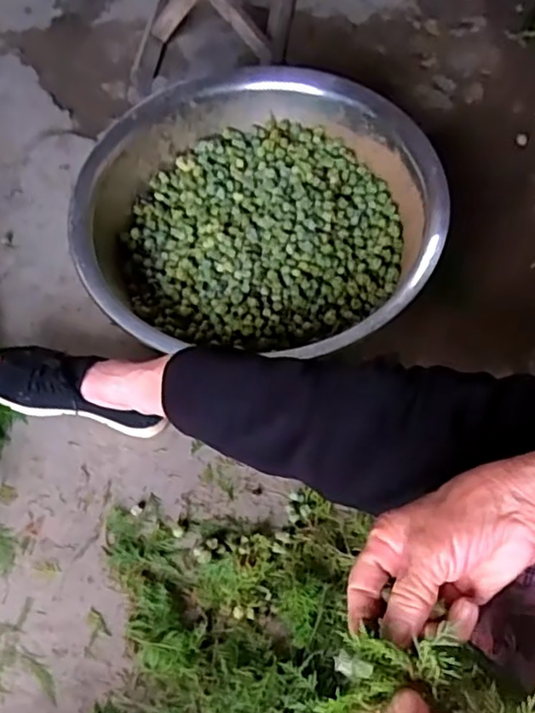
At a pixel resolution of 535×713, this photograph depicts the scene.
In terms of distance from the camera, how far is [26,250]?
0.956 m

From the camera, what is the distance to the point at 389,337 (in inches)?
33.95

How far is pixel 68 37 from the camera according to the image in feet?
3.863

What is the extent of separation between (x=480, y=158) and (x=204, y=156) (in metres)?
0.420

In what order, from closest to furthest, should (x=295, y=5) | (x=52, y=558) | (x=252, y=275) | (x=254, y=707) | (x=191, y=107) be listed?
(x=254, y=707), (x=52, y=558), (x=252, y=275), (x=191, y=107), (x=295, y=5)

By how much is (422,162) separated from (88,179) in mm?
413

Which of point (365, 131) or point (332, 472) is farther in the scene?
point (365, 131)

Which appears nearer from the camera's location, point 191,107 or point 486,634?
point 486,634

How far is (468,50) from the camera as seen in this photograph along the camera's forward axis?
1.110 metres

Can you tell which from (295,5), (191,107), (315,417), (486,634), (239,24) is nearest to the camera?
(486,634)

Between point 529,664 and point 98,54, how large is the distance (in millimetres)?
1141

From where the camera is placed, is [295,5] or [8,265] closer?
[8,265]

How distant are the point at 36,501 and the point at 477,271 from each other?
671 millimetres

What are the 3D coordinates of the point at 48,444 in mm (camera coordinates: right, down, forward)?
(-281, 117, 800)

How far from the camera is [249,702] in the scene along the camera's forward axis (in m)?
0.618

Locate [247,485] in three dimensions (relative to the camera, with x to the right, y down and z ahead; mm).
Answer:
(-25, 165, 767)

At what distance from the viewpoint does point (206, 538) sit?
72.6cm

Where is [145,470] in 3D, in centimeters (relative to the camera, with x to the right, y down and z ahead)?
(-15.5, 14.8, 78.4)

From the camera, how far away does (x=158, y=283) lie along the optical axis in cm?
83.8

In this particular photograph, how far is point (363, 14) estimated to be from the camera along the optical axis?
3.902ft

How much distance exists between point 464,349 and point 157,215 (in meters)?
0.460

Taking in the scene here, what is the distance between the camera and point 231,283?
818 millimetres

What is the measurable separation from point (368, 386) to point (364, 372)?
21 mm
